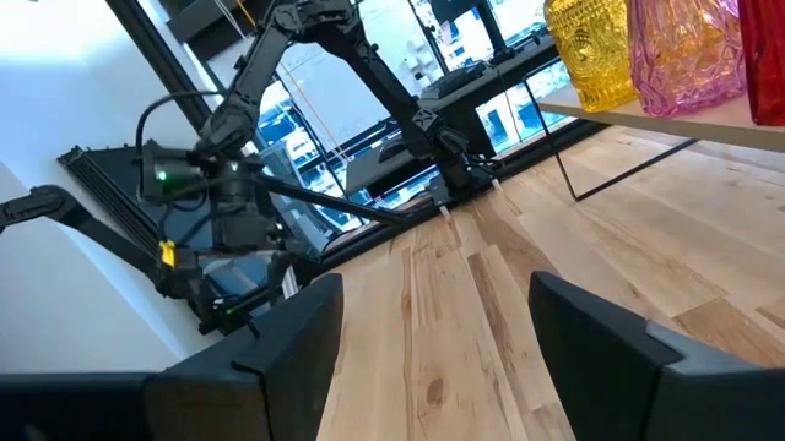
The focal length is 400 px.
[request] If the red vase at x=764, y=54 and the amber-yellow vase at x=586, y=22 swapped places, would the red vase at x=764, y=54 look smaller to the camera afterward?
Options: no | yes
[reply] yes
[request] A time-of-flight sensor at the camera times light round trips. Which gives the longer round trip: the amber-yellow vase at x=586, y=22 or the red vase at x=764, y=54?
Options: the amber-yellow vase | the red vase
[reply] the amber-yellow vase
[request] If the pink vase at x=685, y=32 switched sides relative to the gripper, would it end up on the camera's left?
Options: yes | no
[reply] yes
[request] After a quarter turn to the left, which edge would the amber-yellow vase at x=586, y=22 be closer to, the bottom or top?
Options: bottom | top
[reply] top
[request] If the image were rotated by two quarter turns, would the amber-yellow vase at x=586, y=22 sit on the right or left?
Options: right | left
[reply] left
